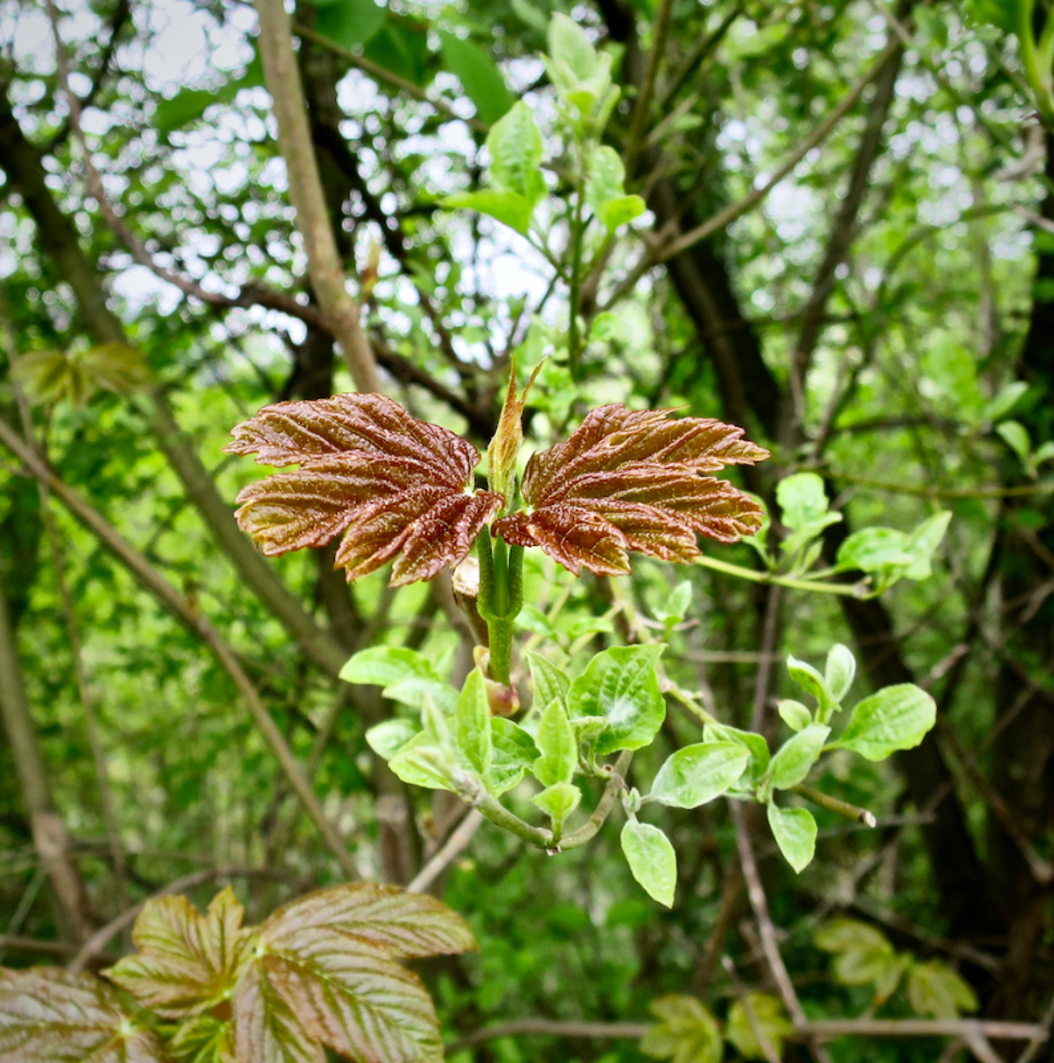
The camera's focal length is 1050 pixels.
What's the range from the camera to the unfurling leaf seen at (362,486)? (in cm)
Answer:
18.4 cm
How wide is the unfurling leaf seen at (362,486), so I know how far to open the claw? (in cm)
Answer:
3.1 cm
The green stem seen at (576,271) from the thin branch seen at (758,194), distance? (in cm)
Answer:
20.8 cm
